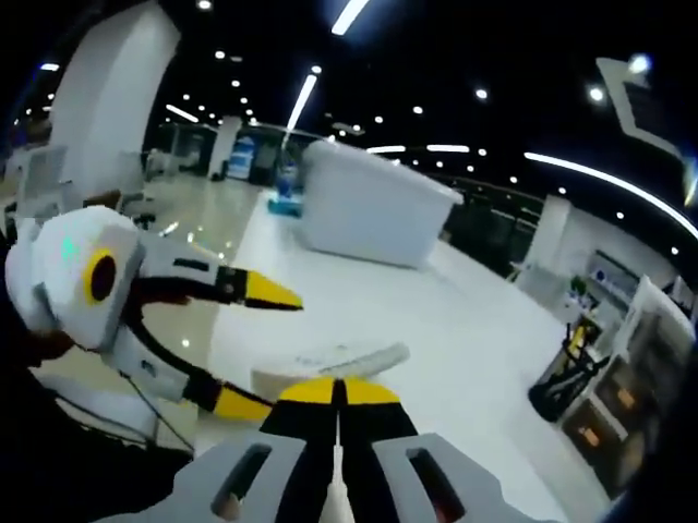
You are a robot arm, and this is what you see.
Measured point to point, the desk located at x=469, y=316 and the spot at pixel x=466, y=244 are 5302mm apart.
Of the spot at pixel x=168, y=365 and the large white lidded box located at x=369, y=208, the lower depth value goes to the spot at pixel x=168, y=365.
Of the desk located at x=469, y=316 and the spot at pixel x=394, y=279, the camera is farther from the spot at pixel x=394, y=279.
The spot at pixel x=237, y=347 lies at roughly 208mm from the camera.
From the viewpoint of this photo, the spot at pixel x=466, y=244 is 4969mm away.
